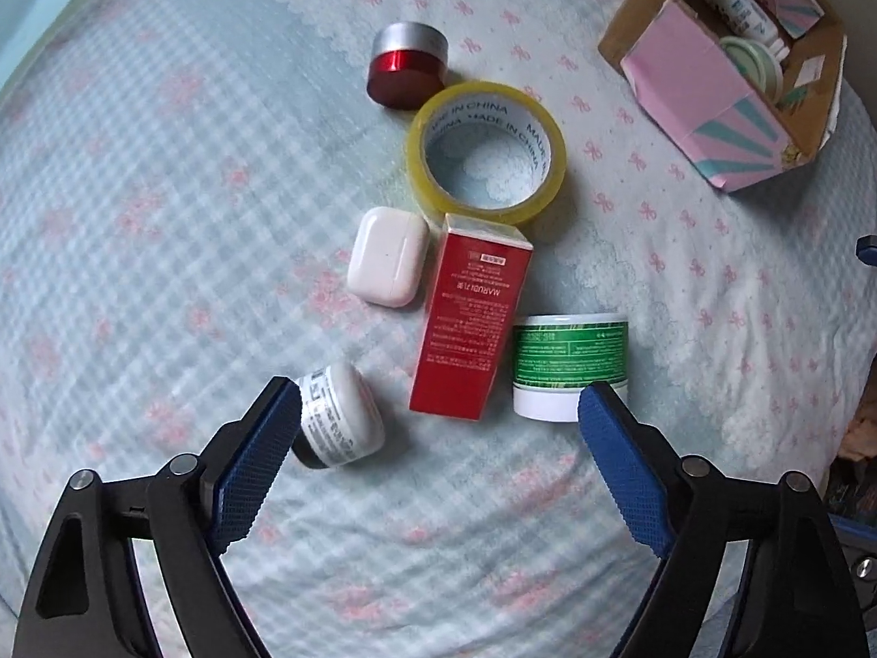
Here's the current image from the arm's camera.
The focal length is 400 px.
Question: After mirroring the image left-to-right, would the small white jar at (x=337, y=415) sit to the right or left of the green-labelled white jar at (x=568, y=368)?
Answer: Right.

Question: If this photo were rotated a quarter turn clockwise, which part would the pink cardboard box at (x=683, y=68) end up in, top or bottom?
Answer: Bottom.

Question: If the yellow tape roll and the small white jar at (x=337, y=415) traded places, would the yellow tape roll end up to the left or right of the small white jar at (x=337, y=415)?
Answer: Left.

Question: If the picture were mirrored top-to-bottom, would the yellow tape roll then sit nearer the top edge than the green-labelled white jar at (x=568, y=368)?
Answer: No.

